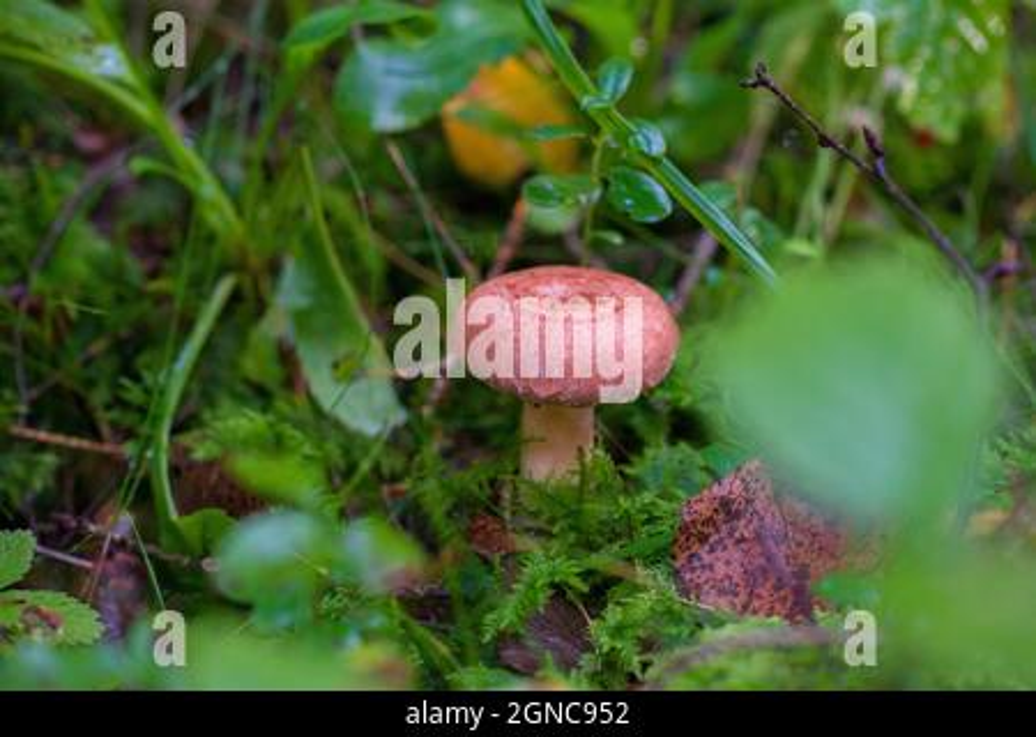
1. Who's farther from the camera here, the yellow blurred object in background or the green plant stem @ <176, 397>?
the yellow blurred object in background
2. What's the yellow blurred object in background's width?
48 mm
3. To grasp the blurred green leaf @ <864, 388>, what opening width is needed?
45 mm
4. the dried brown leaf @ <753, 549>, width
42 mm
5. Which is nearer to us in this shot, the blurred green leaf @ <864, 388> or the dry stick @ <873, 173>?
the blurred green leaf
